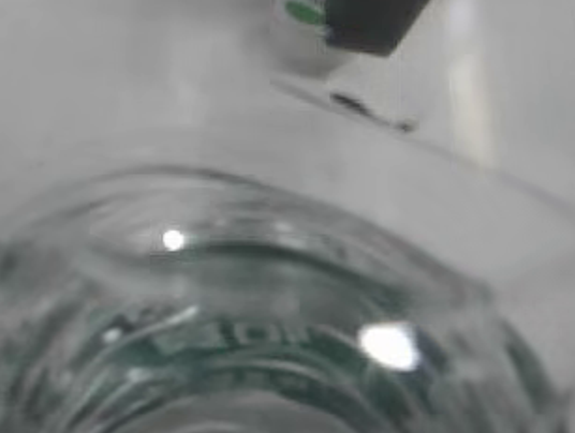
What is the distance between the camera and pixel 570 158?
0.27m

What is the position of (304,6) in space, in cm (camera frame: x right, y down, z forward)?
(0.5, -7.1, 31.5)

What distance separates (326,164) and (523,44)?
9.9cm

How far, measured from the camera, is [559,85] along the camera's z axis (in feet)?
0.99

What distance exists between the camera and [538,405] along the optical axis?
0.20 meters

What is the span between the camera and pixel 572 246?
9.61 inches

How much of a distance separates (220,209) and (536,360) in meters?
0.08

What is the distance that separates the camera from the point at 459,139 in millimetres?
275

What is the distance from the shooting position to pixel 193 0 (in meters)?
0.31

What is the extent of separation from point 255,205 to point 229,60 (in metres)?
0.07

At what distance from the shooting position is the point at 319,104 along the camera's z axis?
0.28 meters

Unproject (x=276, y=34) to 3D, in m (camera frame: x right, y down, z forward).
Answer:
(-0.004, -0.059, 0.301)

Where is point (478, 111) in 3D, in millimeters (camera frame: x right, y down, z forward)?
(57, -32, 286)

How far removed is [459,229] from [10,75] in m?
0.14

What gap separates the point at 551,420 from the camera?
201 mm

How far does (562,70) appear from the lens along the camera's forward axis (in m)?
0.31
